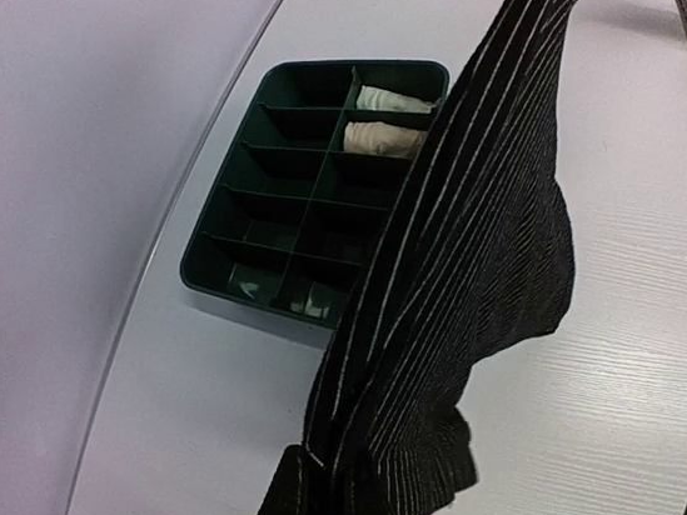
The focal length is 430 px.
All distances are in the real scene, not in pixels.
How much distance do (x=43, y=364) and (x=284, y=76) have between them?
0.492 metres

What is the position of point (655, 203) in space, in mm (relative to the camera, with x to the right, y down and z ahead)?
(344, -56, 381)

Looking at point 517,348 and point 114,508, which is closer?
point 517,348

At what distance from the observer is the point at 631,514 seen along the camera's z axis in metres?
0.287

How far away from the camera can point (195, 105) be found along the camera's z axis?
60.8cm

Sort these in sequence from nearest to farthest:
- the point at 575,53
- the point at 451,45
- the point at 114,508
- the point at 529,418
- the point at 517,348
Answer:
1. the point at 529,418
2. the point at 517,348
3. the point at 114,508
4. the point at 575,53
5. the point at 451,45

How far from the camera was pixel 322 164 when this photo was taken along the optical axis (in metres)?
0.446

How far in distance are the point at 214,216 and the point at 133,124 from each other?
202mm

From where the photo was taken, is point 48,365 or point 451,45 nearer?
point 48,365

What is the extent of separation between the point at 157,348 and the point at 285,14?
0.610m

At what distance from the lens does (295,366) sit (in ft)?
1.463

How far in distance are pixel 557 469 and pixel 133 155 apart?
2.045 ft

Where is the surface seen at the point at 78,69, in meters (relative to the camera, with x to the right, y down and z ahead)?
(-0.323, -0.229, 0.414)

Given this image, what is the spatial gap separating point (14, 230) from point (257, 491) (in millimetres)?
400

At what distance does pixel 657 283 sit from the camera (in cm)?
35.5

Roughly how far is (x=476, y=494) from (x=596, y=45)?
0.575 meters

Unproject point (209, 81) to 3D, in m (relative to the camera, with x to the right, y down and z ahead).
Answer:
(-0.214, -0.283, 0.623)

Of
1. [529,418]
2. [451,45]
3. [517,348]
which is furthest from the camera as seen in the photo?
[451,45]

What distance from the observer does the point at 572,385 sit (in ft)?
1.158

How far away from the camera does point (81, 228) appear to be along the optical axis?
47.3 centimetres

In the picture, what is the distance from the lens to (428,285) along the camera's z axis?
100mm

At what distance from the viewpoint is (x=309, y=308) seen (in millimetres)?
460

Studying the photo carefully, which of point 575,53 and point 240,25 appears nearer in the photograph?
point 575,53
